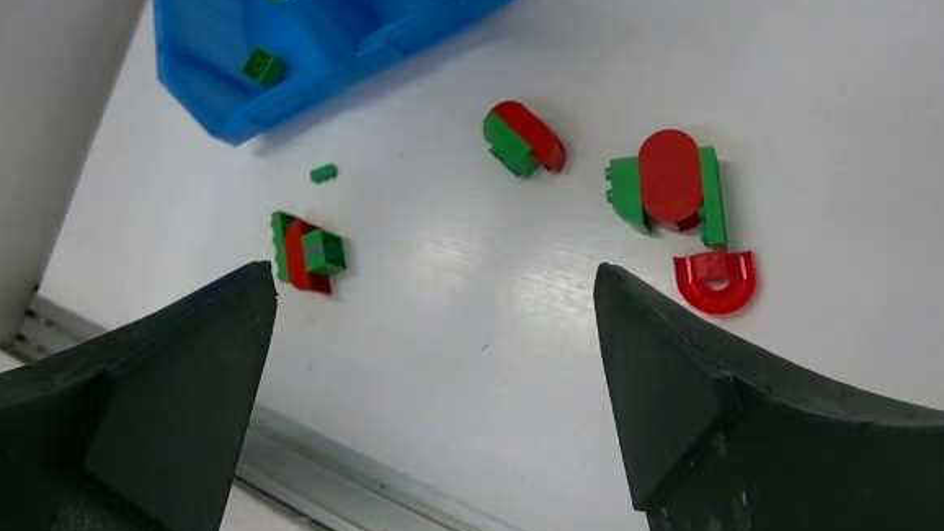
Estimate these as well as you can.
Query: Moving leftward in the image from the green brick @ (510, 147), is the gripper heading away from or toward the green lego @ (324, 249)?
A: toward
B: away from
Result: A
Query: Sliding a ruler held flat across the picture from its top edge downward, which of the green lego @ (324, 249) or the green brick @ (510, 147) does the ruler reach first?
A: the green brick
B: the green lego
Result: A
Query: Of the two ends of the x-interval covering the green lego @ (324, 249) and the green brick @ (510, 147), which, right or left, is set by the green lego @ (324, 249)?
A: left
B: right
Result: A
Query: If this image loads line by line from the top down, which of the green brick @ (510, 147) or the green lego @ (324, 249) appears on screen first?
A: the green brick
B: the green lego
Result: A
